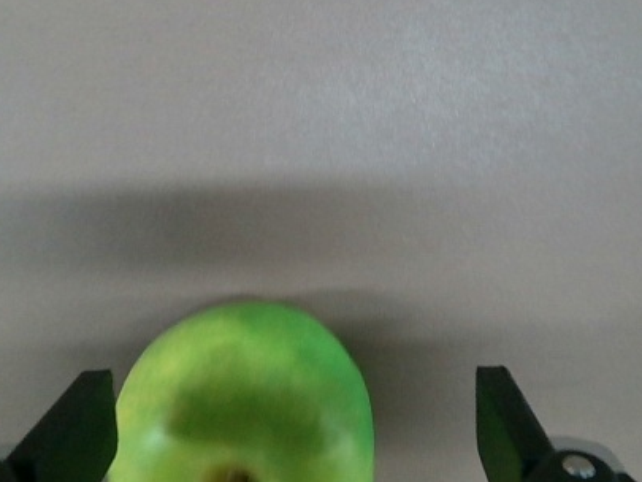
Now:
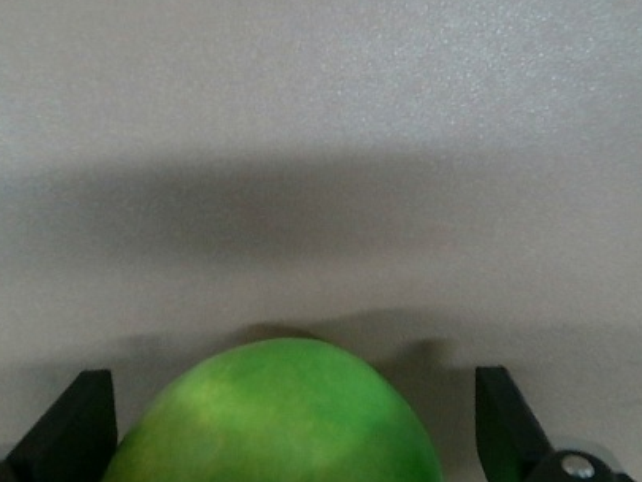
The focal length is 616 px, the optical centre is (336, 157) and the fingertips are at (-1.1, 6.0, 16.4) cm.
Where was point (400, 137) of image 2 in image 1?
[374, 171]
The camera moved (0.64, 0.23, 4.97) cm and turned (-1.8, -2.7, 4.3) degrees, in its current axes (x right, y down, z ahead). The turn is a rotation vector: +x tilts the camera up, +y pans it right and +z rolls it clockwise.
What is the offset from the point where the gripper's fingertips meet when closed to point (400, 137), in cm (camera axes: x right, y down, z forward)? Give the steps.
Same point in image 1: (374, 171)
Lens distortion: small
Corrected for the turn = (374, 171) rotated by (1.8, 2.7, -4.3) degrees = (403, 148)
Disparity in y = 148 − 137 = 11 px
Pixels from centre = 148 − 157 = -9 px
Depth = (focal length × move down − pixels from centre × move ahead) / disparity = (616 × 0.23 − (-9) × 4.97) / 11 = (141.68 − (-44.73)) / 11 = 186.41 / 11 = 16.9 cm
Right of the camera = (x − centre x) × depth / focal length = (400 − 336) × 16.9 / 616 = 1.8 cm
Down from the camera = (y − centre y) × depth / focal length = (137 − 157) × 16.9 / 616 = -0.5 cm
From the fingertips = (right, down, depth) − fingertips = (1.8, -0.5, 16.9) − (-1.1, 6.0, 16.4) = (2.9, -6.5, 0.5) cm
Between the fingers? no
